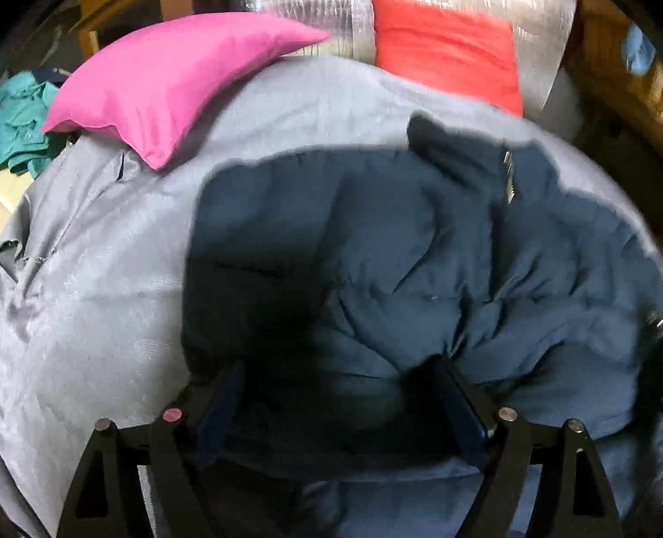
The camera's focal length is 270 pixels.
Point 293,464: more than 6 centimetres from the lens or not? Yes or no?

yes

